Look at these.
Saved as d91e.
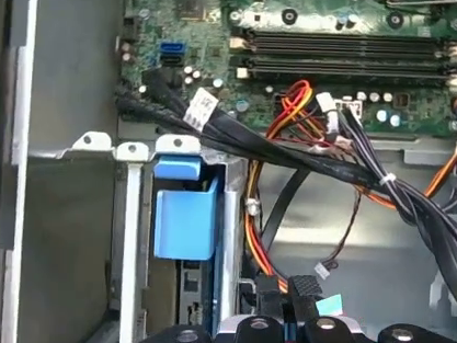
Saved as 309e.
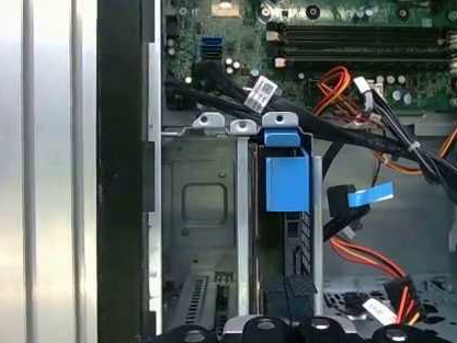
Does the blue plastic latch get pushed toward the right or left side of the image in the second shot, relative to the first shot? right
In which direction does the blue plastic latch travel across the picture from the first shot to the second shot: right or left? right
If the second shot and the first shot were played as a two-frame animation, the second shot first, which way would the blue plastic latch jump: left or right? left
